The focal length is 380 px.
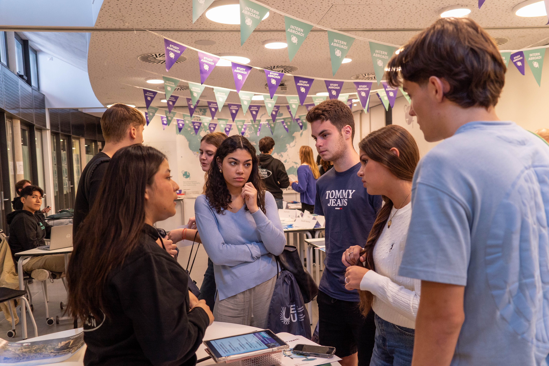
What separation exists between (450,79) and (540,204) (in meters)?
0.27

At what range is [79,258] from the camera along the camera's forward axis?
43.4 inches

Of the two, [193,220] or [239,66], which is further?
[239,66]

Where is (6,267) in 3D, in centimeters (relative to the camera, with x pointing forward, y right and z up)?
(400, -279, -88)

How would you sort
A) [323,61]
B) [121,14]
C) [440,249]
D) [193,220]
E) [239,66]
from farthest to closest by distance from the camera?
[323,61] → [239,66] → [121,14] → [193,220] → [440,249]

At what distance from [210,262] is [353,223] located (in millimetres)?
902

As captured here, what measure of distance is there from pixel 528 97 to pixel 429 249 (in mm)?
6116

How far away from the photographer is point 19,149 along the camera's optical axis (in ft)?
25.1

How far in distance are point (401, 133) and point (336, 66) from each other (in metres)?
1.97

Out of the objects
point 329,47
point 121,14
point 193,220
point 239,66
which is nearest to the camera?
point 193,220

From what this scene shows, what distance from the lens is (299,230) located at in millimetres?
4562

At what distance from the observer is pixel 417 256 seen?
669 millimetres

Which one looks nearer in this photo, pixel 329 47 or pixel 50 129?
pixel 329 47

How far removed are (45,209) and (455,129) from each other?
274 inches

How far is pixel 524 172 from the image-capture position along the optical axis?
0.65 m

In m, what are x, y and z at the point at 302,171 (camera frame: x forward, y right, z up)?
(5.93, 0.43, 0.18)

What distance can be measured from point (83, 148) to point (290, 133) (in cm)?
659

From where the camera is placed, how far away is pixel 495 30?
4.65 m

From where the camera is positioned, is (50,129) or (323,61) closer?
(323,61)

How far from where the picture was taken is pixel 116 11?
3.71 metres

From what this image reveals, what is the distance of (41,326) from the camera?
13.6 feet

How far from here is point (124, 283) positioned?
0.99 m

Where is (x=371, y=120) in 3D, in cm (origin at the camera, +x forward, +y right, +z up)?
(1015, 257, 165)
